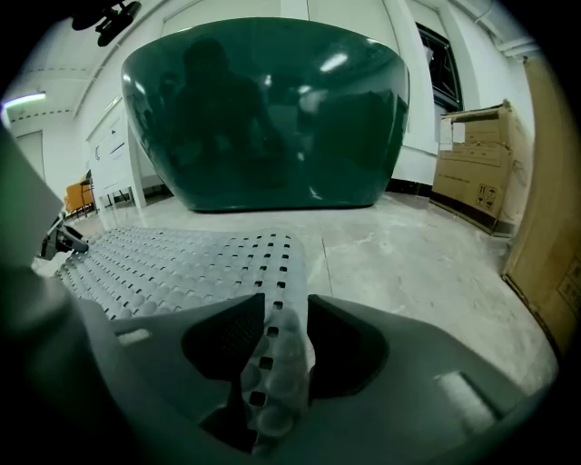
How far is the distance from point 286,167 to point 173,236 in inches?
12.48

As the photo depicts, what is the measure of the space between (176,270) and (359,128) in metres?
0.467

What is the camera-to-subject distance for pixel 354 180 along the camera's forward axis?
1.162ft

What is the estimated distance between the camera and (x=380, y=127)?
0.269 metres

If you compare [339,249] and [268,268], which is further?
[339,249]

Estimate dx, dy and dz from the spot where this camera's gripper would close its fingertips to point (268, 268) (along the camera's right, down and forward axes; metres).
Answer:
(-0.023, 0.000, 0.071)

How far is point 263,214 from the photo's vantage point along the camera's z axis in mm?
379

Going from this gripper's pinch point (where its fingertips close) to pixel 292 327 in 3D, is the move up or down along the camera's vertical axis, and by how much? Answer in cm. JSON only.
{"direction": "down", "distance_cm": 4.2}

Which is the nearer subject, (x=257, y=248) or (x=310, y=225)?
(x=257, y=248)

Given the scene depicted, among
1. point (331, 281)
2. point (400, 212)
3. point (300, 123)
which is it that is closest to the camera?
point (331, 281)

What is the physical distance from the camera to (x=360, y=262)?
191 millimetres

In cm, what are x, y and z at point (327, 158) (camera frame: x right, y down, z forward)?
(9.1, -17.4, 31.3)

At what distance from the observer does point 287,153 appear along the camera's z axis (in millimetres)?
302

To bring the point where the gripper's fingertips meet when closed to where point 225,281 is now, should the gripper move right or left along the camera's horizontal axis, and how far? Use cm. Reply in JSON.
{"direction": "left", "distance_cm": 7.4}

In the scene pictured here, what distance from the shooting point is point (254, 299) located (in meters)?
0.093

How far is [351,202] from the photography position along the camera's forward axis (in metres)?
0.402

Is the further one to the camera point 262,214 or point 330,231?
point 262,214

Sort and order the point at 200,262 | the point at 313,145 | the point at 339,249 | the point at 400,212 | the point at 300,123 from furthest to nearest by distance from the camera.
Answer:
the point at 400,212, the point at 313,145, the point at 300,123, the point at 339,249, the point at 200,262

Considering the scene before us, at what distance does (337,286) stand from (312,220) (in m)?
0.207

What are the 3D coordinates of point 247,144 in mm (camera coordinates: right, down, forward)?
(-100, -195, 283)

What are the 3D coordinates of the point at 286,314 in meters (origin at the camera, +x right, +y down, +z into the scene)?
(-0.004, 0.082, 0.117)

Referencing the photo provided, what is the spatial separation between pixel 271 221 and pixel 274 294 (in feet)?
0.709

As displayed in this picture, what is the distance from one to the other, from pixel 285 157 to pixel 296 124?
7.9 centimetres

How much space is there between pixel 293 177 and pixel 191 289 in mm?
317

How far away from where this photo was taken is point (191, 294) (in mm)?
133

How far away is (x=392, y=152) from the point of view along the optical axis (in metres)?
0.321

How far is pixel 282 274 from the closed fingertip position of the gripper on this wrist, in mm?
62
